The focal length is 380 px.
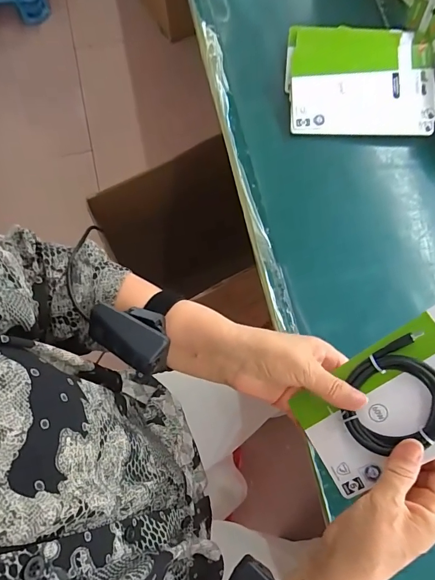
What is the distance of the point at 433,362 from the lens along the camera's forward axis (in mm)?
290

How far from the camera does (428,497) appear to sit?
0.253m

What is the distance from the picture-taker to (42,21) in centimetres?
183.9

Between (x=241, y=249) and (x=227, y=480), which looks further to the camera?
(x=241, y=249)

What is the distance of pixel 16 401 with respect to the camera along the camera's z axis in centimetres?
19.6

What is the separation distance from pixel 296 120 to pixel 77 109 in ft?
5.793

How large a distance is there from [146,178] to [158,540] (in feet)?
2.523

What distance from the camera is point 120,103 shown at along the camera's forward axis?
1.996 meters

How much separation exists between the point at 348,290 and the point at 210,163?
51.0cm

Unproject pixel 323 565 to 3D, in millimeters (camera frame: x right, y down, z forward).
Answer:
(81, 209, 248)

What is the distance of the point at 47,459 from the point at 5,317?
118mm

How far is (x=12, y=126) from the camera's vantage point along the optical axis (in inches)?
80.37

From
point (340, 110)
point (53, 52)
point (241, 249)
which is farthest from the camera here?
point (53, 52)

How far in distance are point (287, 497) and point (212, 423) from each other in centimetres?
47.6

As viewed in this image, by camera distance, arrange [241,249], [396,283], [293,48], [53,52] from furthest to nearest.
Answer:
1. [53,52]
2. [241,249]
3. [293,48]
4. [396,283]

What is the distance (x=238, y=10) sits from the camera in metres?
0.674

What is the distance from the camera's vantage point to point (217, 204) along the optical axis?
0.945 meters

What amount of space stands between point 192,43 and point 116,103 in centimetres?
44.2

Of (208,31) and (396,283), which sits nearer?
(396,283)

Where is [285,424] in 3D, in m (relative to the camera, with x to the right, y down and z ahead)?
(0.178, 0.358, 0.938)

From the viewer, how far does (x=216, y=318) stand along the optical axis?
12.67 inches

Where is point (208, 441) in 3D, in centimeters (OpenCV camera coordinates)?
(-1.4, 24.2, 55.7)

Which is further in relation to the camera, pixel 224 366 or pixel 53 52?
pixel 53 52
